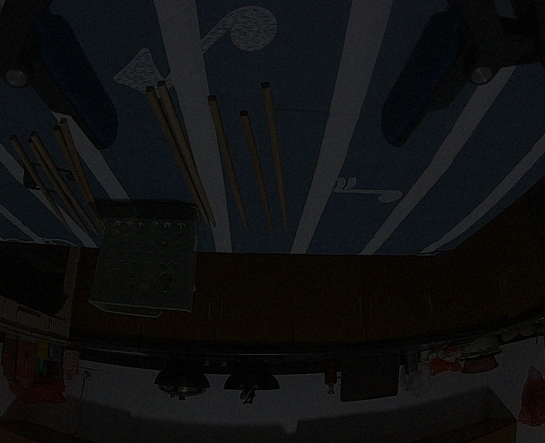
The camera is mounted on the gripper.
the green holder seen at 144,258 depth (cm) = 38.0
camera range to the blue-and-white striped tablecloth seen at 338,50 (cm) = 21.4
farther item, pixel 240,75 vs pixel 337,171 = pixel 337,171
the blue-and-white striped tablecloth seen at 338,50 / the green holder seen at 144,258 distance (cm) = 32.4
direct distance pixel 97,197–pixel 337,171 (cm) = 32.2
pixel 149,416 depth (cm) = 172.5
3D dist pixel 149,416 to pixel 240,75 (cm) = 220.8
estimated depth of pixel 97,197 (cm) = 39.4
